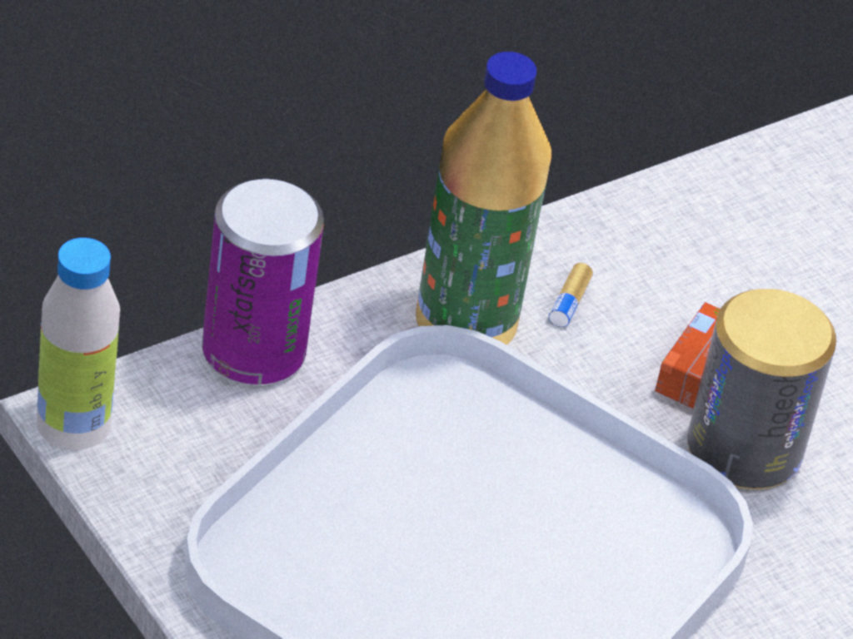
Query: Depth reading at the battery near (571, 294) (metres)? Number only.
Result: 2.15
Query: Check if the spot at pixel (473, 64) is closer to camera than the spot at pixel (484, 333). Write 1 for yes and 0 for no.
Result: 0
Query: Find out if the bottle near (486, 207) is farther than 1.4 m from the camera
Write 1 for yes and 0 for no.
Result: 1
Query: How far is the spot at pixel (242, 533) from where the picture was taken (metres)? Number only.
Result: 1.99
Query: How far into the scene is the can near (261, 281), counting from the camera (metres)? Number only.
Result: 2.01
